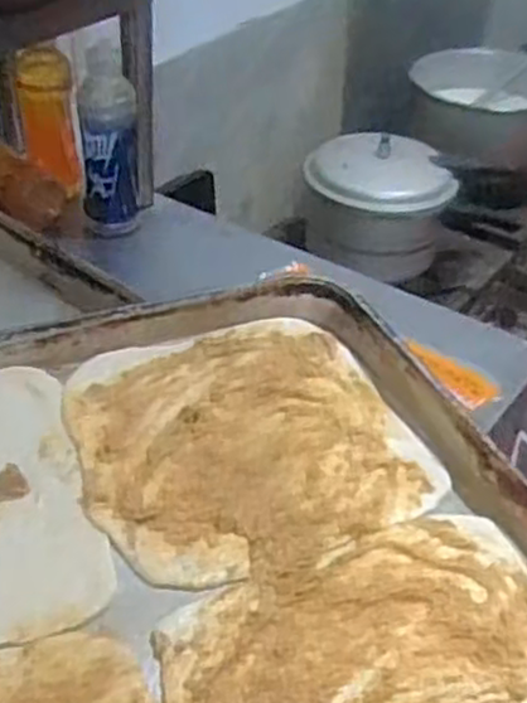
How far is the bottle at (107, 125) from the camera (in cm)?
109.3
